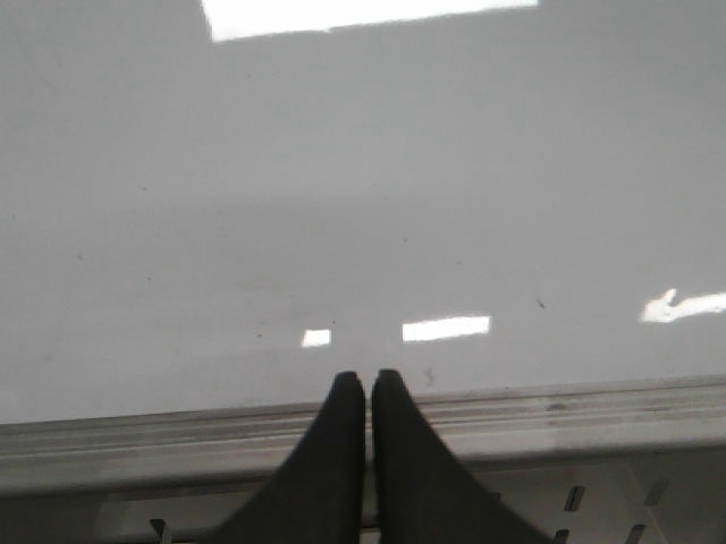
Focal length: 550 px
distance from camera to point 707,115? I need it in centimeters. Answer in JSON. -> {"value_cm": 17.6}
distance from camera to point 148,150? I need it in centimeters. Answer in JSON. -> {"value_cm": 17.2}
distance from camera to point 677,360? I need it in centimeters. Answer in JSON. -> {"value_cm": 17.0}
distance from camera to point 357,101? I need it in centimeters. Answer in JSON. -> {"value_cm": 17.4}
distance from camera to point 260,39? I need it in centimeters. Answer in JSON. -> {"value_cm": 17.5}
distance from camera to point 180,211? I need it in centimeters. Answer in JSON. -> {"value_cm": 17.1}
